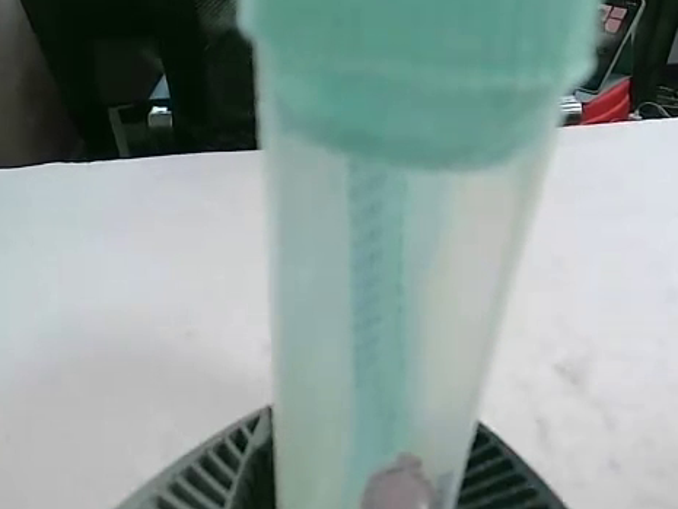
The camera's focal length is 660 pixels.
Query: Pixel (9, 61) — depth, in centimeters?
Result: 112.3 cm
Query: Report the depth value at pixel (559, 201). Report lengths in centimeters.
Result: 38.2 cm
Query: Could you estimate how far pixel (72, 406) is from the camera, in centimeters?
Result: 27.7 cm
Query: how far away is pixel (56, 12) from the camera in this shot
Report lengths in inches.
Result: 47.2 in
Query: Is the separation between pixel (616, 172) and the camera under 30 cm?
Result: nope
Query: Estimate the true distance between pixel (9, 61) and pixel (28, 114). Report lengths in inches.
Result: 3.9 in
